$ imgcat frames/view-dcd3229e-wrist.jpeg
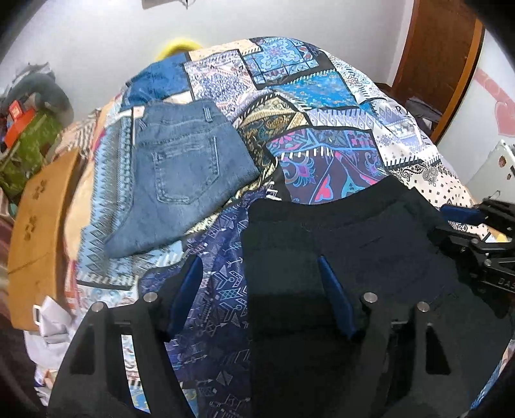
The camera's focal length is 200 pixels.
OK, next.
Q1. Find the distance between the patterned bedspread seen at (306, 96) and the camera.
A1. Somewhere near 29.1 centimeters.

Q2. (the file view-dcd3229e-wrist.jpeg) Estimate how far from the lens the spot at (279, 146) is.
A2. Roughly 23.0 centimeters.

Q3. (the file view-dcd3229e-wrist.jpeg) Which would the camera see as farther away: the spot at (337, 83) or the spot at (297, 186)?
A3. The spot at (337, 83) is further away.

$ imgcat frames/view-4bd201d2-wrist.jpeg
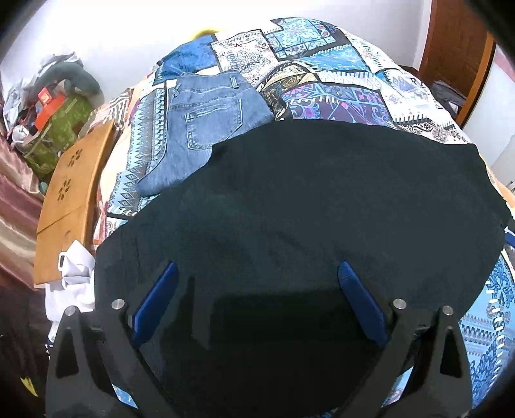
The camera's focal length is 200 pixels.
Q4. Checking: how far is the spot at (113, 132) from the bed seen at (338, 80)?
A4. Roughly 65.2 centimeters.

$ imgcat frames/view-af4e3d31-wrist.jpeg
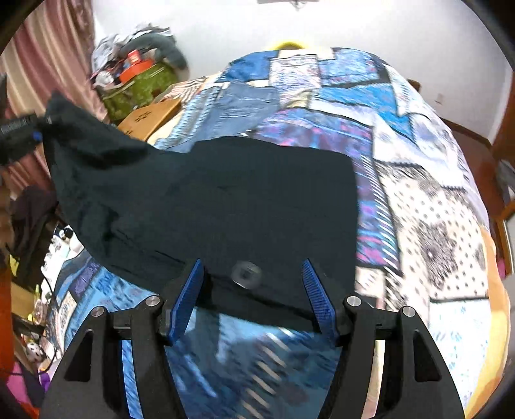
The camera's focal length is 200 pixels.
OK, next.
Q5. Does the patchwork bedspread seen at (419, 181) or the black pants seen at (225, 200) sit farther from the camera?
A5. The patchwork bedspread is the farther one.

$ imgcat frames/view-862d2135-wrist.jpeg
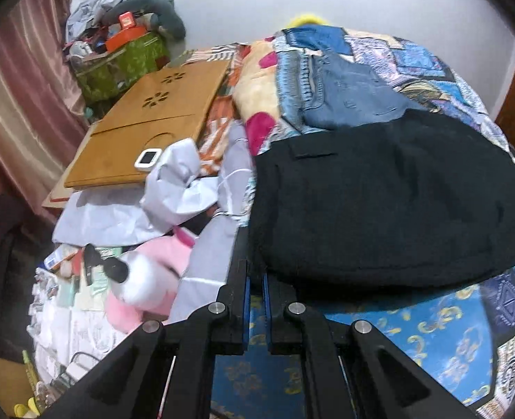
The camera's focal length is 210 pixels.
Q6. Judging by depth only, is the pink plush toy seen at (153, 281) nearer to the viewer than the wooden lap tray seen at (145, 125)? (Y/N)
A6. Y

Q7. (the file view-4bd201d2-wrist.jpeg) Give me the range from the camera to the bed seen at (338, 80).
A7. The depth is 25.6 centimeters.

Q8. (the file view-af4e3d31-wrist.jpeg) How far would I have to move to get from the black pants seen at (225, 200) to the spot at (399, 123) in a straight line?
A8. It's about 41.1 centimeters.

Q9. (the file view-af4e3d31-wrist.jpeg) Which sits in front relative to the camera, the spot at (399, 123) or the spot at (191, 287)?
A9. Looks like the spot at (191, 287).

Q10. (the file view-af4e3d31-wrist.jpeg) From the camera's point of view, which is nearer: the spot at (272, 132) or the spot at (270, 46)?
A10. The spot at (272, 132) is closer.

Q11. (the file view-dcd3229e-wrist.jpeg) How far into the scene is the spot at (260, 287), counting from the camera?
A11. 9.6 centimeters from the camera.

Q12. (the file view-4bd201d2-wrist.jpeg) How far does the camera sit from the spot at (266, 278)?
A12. Approximately 12.2 centimeters.

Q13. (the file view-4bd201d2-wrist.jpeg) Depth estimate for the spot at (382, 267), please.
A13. The camera is 10.9 centimeters from the spot at (382, 267).

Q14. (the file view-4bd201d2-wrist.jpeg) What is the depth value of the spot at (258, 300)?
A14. About 11.7 centimeters.

